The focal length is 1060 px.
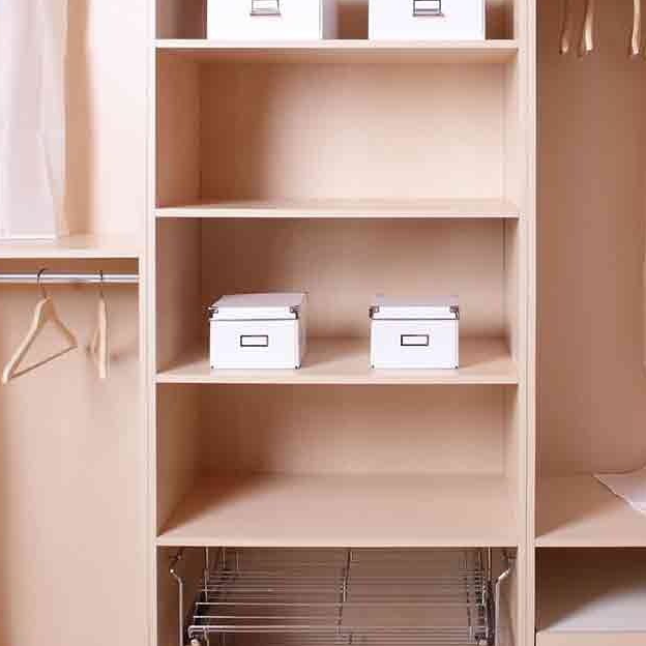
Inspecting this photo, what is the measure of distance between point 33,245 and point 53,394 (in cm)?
54

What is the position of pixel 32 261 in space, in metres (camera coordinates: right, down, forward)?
(-0.78, -0.17, 2.91)

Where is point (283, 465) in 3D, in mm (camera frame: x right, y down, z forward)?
(-109, 395, 2992)

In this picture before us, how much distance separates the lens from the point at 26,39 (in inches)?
106

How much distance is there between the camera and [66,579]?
3064 millimetres

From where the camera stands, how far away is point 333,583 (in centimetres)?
296

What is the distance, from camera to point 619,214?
9.39 feet

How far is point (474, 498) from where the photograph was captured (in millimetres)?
2759

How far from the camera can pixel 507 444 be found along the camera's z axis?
2.79 m

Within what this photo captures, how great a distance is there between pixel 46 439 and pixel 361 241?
40.8 inches

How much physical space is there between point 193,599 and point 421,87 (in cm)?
149

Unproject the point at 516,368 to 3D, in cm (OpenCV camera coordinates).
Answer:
(46, 11, 248)

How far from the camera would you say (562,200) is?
9.41 feet

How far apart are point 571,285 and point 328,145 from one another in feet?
2.54

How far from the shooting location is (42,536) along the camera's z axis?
3.06m

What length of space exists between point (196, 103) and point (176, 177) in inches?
12.8

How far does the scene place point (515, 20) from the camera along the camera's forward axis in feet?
8.11

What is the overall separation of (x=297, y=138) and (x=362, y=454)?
0.90 metres
